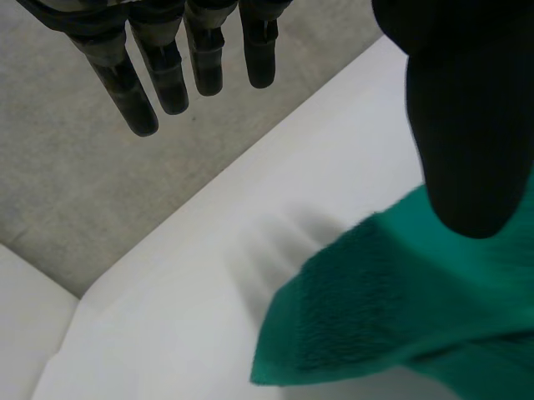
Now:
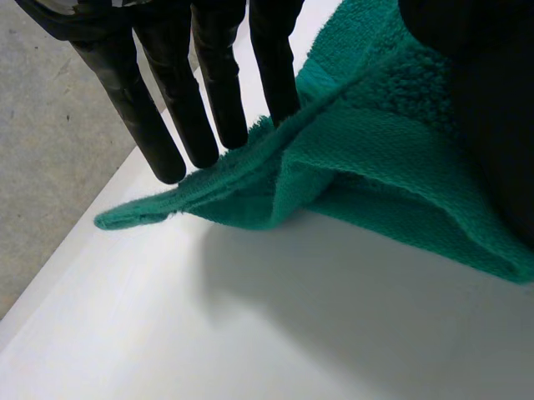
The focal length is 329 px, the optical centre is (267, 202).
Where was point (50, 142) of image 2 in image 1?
[175, 138]
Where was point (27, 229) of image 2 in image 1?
[140, 205]
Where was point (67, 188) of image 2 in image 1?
[178, 179]
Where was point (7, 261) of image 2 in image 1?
[120, 227]
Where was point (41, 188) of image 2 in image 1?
[158, 174]
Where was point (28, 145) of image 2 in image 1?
[158, 137]
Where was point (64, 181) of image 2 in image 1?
[177, 172]
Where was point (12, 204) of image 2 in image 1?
[135, 183]
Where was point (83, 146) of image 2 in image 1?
[199, 145]
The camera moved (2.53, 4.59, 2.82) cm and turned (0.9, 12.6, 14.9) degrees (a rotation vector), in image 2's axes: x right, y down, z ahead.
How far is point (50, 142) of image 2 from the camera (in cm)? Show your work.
Match in image 1: (175, 138)
Lens distortion: small
Corrected for the turn = (175, 138) rotated by (-0.9, -12.6, -14.9) degrees = (77, 176)
Disparity in y = 176 - 142 = 34 px
Pixels from centre = 176 - 202 = -26 px
Depth = (focal length · move down - pixels from centre · move ahead) / disparity = (329 · 4.59 - (-26) · 2.82) / 34 = (1510.11 - (-73.32)) / 34 = 1583.43 / 34 = 46.6 cm
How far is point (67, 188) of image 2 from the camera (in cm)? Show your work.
Match in image 1: (178, 179)
Lens distortion: small
Corrected for the turn = (178, 179) rotated by (-0.9, -12.6, -14.9) degrees = (92, 218)
Disparity in y = 218 - 188 = 30 px
Pixels from centre = 218 - 202 = 16 px
Depth = (focal length · move down - pixels from centre · move ahead) / disparity = (329 · 4.59 - 16 · 2.82) / 30 = (1510.11 - 45.12) / 30 = 1464.99 / 30 = 48.8 cm
